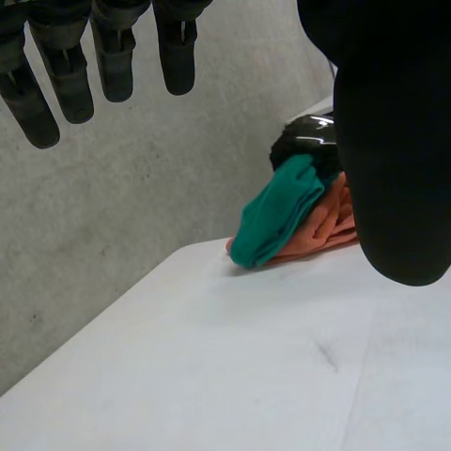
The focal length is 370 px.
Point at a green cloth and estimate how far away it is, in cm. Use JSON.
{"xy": [272, 218], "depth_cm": 60.0}
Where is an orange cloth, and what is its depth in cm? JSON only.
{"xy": [328, 227], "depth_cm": 60.8}
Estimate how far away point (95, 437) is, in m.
0.409
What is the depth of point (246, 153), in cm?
138.9
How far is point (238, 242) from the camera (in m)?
0.653
